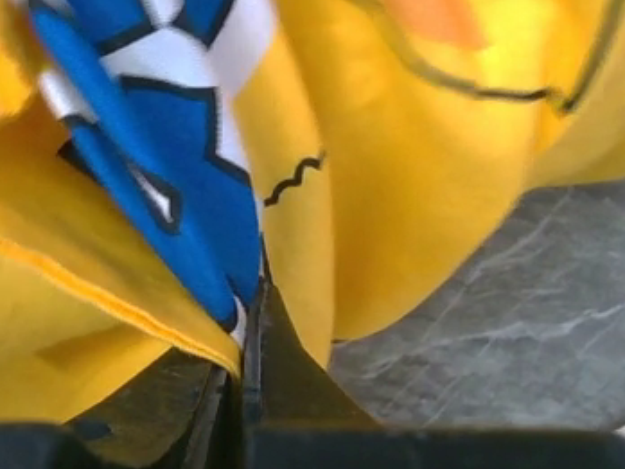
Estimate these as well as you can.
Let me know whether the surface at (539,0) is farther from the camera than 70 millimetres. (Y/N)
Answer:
Y.
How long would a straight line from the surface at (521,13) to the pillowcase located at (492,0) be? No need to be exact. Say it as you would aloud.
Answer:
Seven millimetres.
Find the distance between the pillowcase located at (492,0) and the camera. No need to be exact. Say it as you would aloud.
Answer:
One hundred sixty-six millimetres.
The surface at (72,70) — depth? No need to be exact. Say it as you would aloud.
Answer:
One hundred one millimetres.
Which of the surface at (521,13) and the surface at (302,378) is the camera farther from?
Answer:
The surface at (521,13).
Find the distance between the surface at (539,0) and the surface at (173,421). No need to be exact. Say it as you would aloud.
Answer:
One hundred thirty-six millimetres.
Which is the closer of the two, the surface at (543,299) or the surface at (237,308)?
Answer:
The surface at (237,308).
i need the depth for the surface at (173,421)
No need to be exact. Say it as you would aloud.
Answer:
Seventy-eight millimetres.
